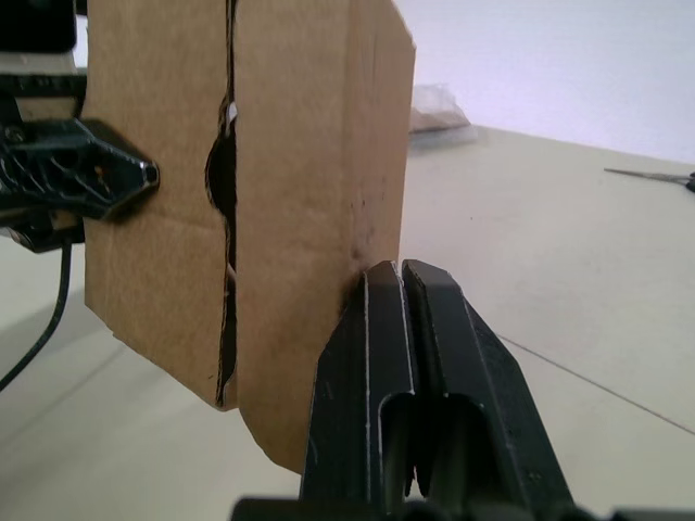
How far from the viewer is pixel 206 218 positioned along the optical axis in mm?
98

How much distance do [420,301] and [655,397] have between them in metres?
0.228

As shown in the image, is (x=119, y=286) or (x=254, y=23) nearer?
(x=254, y=23)

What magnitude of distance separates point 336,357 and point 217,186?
53mm

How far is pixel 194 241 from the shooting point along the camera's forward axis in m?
0.101

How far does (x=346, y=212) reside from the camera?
7.7cm

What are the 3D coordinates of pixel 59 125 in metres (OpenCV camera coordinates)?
(-0.083, -0.038, 0.121)

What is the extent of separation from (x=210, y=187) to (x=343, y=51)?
0.044 m

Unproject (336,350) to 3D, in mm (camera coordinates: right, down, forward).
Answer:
(-2, 14, 65)

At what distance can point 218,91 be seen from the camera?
0.088m

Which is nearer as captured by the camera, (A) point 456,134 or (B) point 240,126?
(B) point 240,126

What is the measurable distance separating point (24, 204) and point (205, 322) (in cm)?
7.7

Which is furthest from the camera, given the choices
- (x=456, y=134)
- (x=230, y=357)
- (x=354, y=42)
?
(x=456, y=134)

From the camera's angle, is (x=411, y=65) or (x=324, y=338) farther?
(x=411, y=65)

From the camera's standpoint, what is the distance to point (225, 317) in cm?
9.9

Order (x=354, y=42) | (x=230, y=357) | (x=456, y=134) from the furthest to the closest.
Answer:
(x=456, y=134), (x=230, y=357), (x=354, y=42)

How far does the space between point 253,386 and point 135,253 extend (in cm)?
5.4

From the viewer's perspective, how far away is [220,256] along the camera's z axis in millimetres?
96

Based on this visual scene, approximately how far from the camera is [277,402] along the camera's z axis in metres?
0.090

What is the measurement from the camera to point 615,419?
21.8cm

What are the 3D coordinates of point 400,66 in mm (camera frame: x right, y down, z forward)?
(13, -46, 102)

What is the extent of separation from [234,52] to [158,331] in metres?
0.075

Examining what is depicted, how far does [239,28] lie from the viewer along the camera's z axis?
79 millimetres
